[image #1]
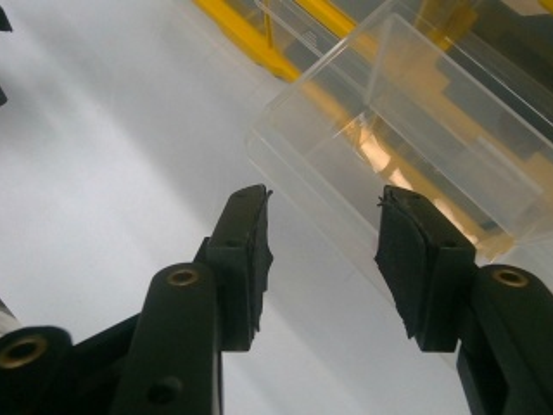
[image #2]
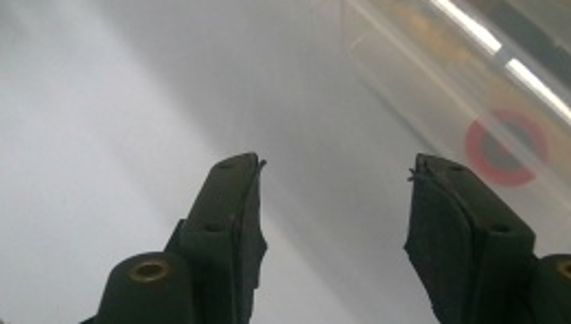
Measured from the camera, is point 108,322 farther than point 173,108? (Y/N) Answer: N
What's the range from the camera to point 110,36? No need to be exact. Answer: 34 cm
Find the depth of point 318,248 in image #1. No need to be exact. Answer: 32 cm
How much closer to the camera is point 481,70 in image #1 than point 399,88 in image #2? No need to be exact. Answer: 10 cm
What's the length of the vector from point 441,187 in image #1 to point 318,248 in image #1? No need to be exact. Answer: 11 cm
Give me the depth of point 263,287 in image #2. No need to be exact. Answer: 28 cm
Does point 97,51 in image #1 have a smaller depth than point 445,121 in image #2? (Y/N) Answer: N
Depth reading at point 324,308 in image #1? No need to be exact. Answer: 30 cm
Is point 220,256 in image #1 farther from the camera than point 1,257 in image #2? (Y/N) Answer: N
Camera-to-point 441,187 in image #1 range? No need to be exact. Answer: 28 cm
